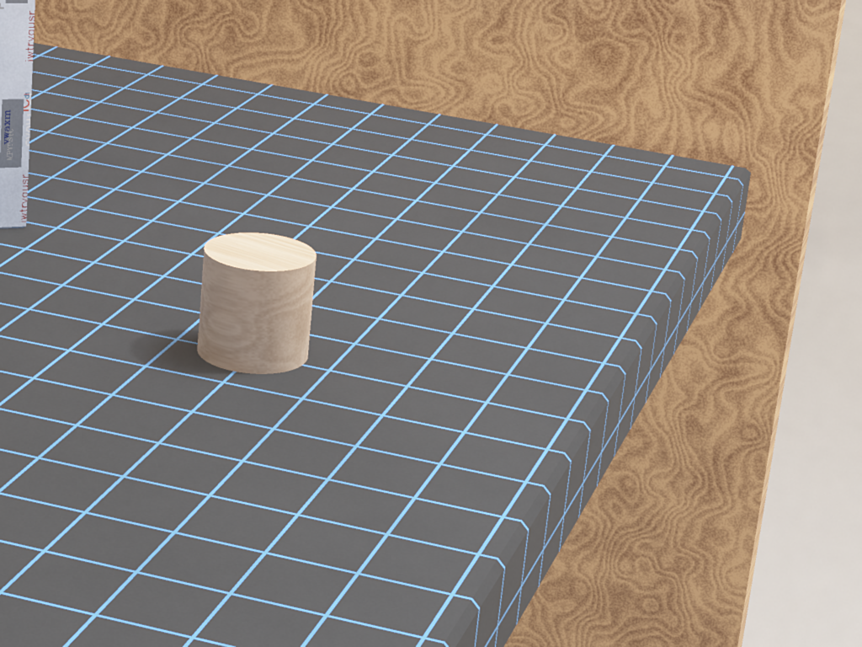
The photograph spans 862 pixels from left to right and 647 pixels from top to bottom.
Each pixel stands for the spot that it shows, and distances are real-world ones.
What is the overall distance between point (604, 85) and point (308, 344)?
1.301 ft

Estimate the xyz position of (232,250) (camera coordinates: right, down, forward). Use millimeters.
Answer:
(-54, -20, 661)

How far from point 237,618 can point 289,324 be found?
14.5 cm

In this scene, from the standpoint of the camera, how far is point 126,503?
576 mm

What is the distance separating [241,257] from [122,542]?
12.3 centimetres

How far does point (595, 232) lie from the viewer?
2.630 feet

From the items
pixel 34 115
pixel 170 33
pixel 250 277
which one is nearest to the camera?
pixel 250 277

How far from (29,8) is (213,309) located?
12.9 cm

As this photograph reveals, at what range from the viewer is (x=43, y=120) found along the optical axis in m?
0.86

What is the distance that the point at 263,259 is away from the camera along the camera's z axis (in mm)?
657

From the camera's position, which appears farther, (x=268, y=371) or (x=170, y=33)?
(x=170, y=33)

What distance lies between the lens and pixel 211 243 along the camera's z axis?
66.5 cm

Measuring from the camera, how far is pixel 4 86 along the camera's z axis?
73.1 cm

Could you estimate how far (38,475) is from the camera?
1.922 ft

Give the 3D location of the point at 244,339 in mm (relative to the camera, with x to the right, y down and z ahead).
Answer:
(-51, 4, 656)

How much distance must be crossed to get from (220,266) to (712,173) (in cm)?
27.9

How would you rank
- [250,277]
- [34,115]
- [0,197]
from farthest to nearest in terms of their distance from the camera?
[34,115]
[0,197]
[250,277]

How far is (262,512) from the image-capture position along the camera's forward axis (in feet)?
1.90

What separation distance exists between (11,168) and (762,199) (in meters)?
0.40

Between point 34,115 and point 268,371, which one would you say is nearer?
point 268,371

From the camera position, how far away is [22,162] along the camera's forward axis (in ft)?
2.44

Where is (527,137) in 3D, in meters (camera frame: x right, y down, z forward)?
(0.036, -0.069, 0.899)

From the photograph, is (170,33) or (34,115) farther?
(170,33)
